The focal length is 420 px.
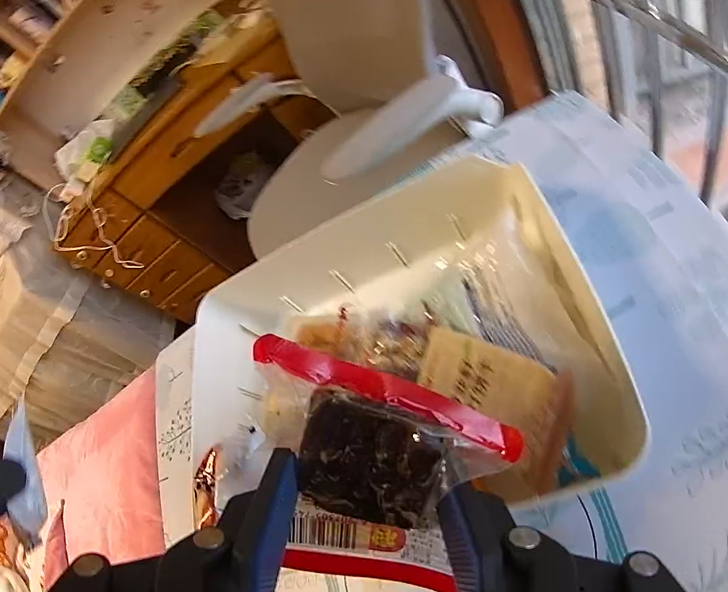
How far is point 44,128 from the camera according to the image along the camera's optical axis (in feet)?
3.965

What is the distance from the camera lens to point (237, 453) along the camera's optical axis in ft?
0.714

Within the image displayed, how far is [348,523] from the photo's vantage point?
10.6cm

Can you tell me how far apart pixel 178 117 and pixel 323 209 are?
532 mm

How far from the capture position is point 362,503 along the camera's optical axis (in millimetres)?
105

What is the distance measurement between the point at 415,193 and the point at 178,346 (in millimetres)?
382

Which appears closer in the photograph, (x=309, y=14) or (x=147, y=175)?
(x=309, y=14)

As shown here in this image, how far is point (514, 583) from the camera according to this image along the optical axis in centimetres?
6.2

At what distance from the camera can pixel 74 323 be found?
123.3 centimetres

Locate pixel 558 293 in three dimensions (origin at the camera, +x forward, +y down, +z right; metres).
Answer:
(0.234, -0.004, 0.118)

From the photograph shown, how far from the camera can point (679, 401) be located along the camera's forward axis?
214 millimetres

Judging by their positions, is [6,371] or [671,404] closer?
[671,404]

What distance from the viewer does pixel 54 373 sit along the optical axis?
136.5 cm

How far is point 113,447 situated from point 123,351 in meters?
0.773

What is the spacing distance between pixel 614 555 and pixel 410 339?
205 mm

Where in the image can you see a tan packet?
[489,386]

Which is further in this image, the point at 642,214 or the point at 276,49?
the point at 276,49

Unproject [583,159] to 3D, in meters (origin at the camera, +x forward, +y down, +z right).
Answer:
(0.340, -0.135, 0.205)
